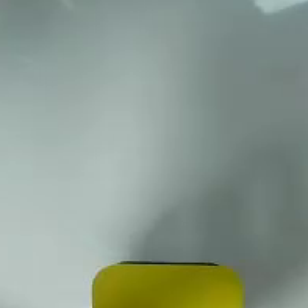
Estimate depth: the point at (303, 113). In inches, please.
6.5
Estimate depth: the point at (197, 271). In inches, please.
3.7
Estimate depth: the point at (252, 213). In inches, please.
6.2
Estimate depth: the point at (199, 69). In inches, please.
6.9
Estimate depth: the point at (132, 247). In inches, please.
6.2
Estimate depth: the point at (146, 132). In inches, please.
6.6
